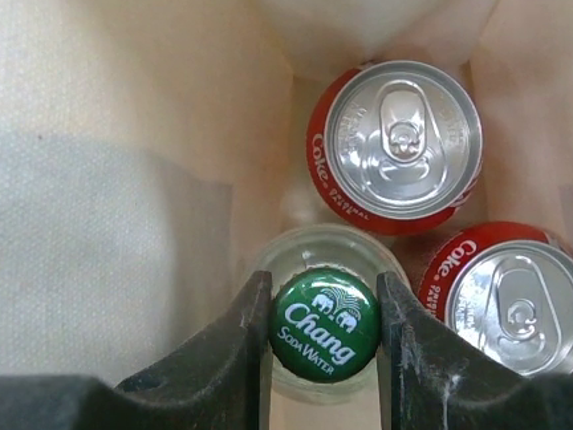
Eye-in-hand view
The left/right gap between the gripper fingers and the red-sided can seen at (394, 129) measures 23 millimeters to the right.
From the end effector fingertips to the green cap it is 35 millimeters.
